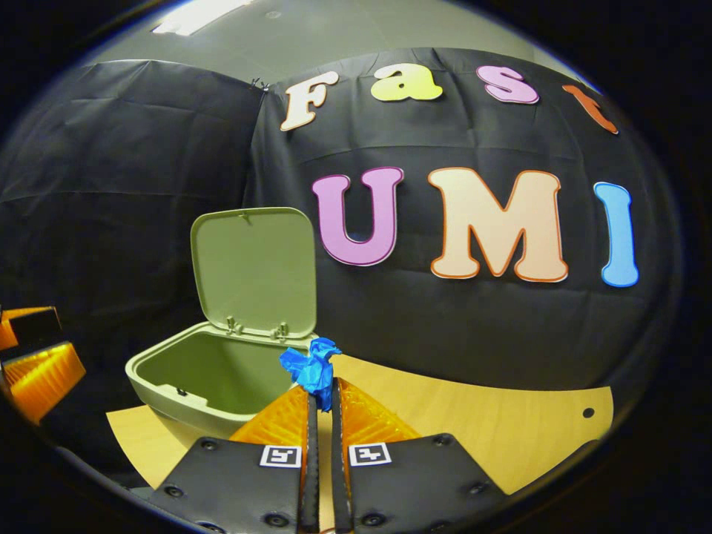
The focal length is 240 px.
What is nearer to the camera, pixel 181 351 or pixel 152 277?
pixel 181 351

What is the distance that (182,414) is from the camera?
5.36 inches

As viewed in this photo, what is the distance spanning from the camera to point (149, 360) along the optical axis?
7.04 inches

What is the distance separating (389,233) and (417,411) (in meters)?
0.533

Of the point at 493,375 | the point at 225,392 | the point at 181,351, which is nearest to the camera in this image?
the point at 181,351

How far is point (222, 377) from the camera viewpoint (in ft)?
1.027

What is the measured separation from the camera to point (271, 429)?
2.93 inches

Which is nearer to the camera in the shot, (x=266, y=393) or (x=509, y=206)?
(x=266, y=393)

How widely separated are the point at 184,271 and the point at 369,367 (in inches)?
28.45

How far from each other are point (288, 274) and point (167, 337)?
2.447ft

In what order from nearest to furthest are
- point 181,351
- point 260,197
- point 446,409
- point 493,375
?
point 181,351 < point 446,409 < point 493,375 < point 260,197

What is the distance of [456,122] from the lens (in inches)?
20.90

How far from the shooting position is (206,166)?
695 mm

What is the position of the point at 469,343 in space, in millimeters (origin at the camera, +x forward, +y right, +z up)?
(558, 311, -225)

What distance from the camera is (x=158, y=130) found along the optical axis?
468mm

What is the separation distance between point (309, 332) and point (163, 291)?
64.5 centimetres

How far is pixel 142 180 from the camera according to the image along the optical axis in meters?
0.502

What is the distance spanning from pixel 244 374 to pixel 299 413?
305 millimetres

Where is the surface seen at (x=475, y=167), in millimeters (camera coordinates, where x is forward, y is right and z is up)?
(527, 327, 297)

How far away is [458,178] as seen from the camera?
1.808 ft

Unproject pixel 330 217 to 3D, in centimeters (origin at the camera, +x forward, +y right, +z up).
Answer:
(74.5, -7.9, 18.0)

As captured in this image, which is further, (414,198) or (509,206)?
(414,198)

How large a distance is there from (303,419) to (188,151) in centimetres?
95.7
